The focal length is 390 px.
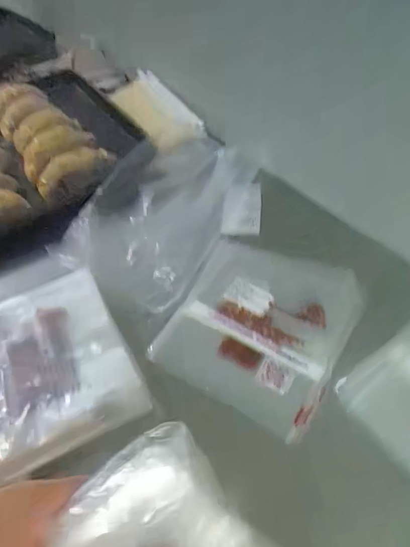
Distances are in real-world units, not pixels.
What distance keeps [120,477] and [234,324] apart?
0.712 ft

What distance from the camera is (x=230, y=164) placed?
1.814ft

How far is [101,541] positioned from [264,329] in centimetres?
25.0

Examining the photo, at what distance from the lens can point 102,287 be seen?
0.469 metres

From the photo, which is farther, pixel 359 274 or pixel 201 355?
pixel 359 274

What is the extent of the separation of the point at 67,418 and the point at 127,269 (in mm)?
194

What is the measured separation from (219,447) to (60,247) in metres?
0.324

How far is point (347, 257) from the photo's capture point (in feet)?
1.607

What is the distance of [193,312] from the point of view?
1.452 ft

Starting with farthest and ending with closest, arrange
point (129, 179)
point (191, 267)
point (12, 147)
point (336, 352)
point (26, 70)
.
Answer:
point (26, 70) > point (12, 147) > point (129, 179) > point (191, 267) > point (336, 352)

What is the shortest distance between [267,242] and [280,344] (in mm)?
149

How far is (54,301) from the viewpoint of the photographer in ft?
1.454

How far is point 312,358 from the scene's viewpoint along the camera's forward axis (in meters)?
0.396

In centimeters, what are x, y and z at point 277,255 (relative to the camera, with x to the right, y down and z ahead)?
(9.2, -2.3, 49.6)

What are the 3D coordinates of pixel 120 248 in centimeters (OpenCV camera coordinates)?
(-10.9, -3.2, 50.1)

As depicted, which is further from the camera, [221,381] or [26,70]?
[26,70]

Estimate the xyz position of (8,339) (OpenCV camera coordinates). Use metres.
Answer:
(-0.204, 0.068, 0.403)

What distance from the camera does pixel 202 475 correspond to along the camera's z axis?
0.260 meters

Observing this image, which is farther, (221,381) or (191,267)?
(191,267)

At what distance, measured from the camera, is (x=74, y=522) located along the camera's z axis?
235 millimetres

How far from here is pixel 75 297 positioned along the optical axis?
447 mm

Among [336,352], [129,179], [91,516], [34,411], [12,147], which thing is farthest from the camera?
[12,147]

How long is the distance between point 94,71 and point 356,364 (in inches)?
28.79
